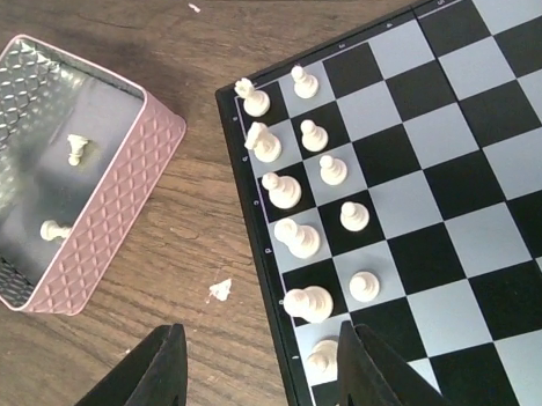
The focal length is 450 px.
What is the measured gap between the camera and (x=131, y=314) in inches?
12.39

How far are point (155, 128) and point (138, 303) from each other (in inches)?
4.83

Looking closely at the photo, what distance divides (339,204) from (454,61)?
0.355 ft

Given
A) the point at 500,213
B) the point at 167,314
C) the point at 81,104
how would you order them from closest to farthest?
the point at 500,213
the point at 167,314
the point at 81,104

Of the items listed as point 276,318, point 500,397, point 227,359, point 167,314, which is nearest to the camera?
point 500,397

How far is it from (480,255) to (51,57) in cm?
37.8

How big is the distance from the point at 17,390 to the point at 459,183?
1.105ft

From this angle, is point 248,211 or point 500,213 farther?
point 248,211

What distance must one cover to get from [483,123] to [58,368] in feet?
1.067

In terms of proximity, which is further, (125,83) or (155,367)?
(125,83)

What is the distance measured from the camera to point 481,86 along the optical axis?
25.8 centimetres

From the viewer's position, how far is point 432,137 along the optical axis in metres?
0.260

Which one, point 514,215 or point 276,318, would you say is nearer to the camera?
point 514,215

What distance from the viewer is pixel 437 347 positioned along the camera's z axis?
9.10 inches

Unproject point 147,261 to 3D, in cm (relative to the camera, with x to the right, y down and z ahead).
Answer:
(-8.8, 4.2, 32.1)

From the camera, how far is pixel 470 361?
0.738ft

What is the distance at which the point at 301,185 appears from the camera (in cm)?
27.9

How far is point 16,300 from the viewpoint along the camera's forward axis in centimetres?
30.4

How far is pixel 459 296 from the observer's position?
234 mm

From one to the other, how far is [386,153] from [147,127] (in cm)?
15.7

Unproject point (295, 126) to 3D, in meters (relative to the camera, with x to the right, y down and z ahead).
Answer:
(0.016, -0.049, 0.291)

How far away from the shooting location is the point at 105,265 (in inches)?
12.98

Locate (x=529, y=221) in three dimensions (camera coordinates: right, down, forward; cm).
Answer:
(13.1, 0.9, 23.2)
